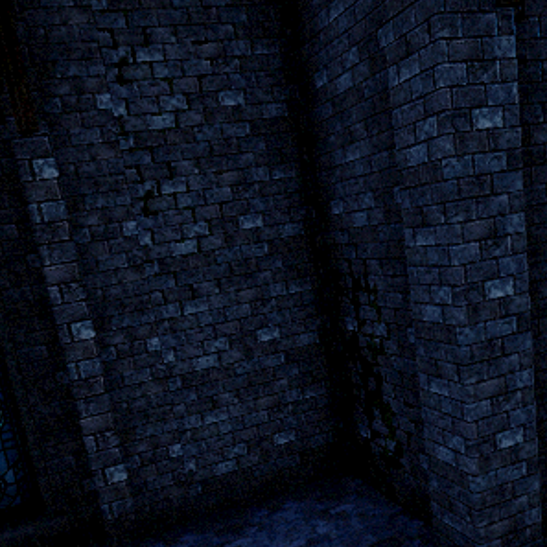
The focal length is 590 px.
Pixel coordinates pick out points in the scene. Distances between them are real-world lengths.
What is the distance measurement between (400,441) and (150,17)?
6.02 metres

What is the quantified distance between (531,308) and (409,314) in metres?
1.25

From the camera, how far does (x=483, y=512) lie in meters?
5.58

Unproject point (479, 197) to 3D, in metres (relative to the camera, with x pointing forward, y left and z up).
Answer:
(5.45, -1.82, 0.62)

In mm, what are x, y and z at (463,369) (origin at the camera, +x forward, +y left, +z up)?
(5476, -1767, -920)

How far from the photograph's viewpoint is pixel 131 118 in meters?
7.58

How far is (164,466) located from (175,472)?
181mm

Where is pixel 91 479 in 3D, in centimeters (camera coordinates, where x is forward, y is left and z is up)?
(755, 247, -279)

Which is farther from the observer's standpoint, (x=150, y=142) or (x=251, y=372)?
(x=251, y=372)

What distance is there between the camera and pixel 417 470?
7.00m

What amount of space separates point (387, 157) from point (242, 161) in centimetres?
218

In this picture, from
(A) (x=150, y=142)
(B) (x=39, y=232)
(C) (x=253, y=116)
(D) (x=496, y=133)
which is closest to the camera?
(D) (x=496, y=133)

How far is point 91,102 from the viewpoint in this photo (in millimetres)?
7409

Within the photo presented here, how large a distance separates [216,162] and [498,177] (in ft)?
12.2

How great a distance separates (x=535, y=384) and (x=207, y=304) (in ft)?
13.5

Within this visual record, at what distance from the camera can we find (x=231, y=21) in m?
8.04

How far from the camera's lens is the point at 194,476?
25.8 feet

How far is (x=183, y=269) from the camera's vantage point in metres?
7.81

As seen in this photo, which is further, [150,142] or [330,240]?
[330,240]

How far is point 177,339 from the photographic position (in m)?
7.78

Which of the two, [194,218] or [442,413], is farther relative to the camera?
[194,218]

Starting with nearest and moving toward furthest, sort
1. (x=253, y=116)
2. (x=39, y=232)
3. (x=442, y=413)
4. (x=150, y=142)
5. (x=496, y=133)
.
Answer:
(x=496, y=133), (x=442, y=413), (x=39, y=232), (x=150, y=142), (x=253, y=116)

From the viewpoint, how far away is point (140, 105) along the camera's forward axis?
7622 mm
